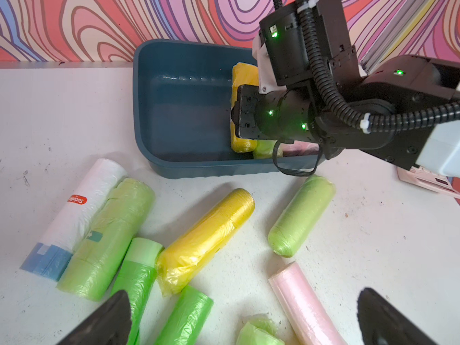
> Which way, left or right, should the white roll near (47, 260) be dragged across the image to reach the pink roll near (316, 332)?
right
> Direction check: does moving the light green roll near (86, 279) to the pink roll near (316, 332) mean going left or right in the image?
right
